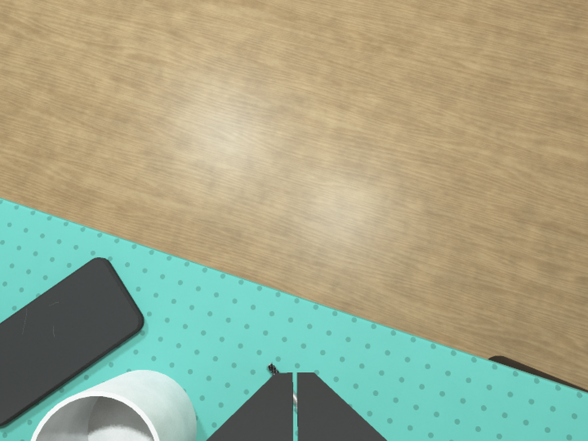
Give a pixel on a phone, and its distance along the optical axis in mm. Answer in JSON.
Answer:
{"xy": [63, 335], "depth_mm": 378}

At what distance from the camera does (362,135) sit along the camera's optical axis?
1262 mm

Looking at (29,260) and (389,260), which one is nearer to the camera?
(29,260)

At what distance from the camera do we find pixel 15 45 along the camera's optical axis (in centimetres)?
137.6

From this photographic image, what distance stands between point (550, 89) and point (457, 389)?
1.150m

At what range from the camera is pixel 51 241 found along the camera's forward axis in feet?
1.308

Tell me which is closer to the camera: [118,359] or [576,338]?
[118,359]

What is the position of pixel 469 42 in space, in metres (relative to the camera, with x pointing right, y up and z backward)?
(0.482, 0.491, -1.276)

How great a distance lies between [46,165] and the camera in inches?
51.83

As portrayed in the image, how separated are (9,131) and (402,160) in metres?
1.119

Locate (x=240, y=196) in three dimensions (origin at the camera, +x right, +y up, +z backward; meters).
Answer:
(-0.146, 0.066, -1.263)

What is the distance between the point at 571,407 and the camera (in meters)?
0.351

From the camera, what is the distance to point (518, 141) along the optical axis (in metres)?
1.228

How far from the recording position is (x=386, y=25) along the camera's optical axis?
1300mm

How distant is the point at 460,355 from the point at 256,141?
100.2 centimetres

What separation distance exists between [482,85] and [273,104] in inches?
22.37

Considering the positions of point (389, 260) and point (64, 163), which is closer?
point (389, 260)

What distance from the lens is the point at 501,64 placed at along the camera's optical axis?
49.64 inches
